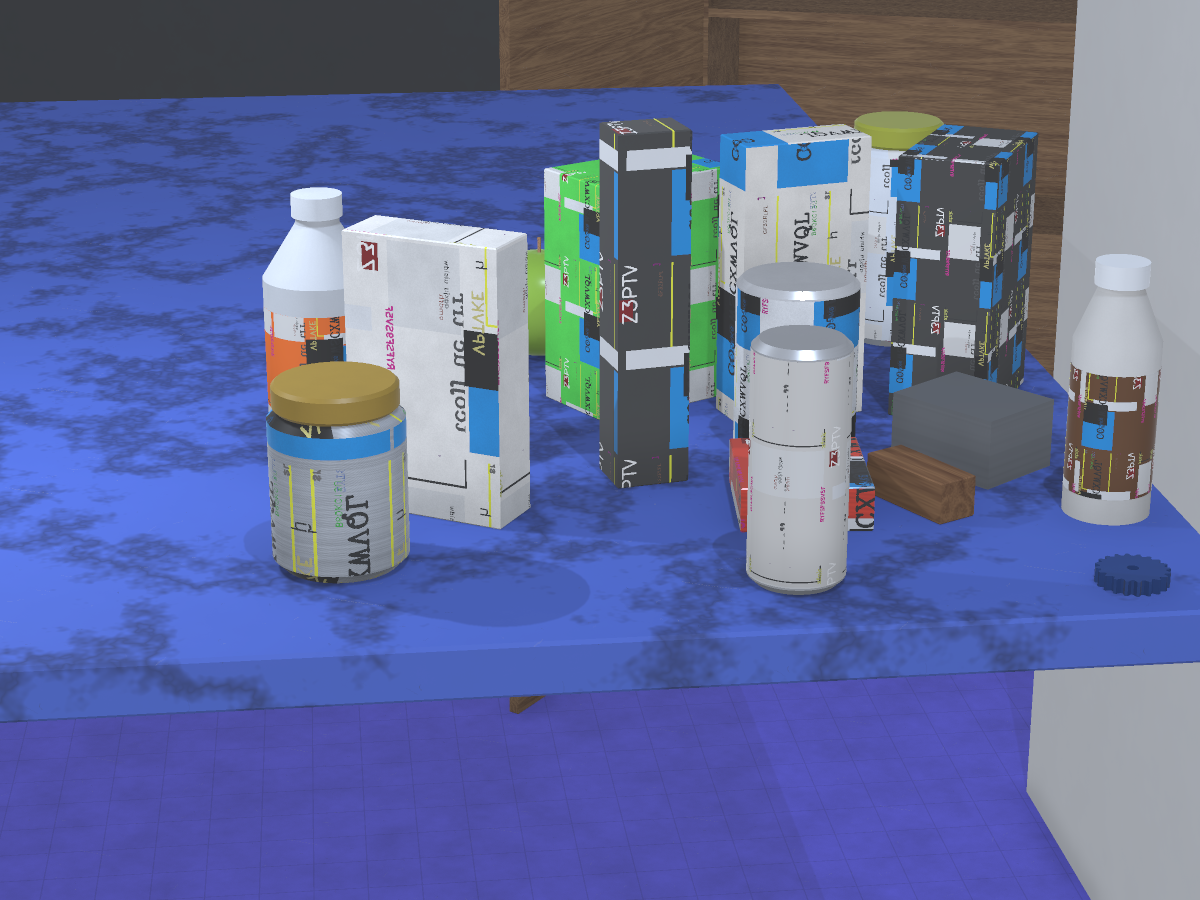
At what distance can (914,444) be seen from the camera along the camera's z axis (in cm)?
145.9

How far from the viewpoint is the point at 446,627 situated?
1239 millimetres

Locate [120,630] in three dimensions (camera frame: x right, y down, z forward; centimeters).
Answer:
(-24.3, 9.1, 123.6)

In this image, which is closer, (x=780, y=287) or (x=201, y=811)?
(x=780, y=287)

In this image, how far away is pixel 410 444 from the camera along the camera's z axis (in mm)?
1373

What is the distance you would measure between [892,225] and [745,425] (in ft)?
0.85

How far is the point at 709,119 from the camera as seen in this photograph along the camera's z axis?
2.39 meters

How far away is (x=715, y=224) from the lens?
154.5 centimetres

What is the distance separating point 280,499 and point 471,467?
0.12 meters

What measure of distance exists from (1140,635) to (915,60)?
2.17 m

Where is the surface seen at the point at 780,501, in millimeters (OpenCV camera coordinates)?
(93, 27, 1259)

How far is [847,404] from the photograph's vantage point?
1.25 metres

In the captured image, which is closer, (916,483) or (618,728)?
(916,483)

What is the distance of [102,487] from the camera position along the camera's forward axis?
1.43m

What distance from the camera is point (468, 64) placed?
13.659 ft

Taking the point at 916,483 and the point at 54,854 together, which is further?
the point at 54,854

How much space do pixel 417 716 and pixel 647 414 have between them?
1.73m
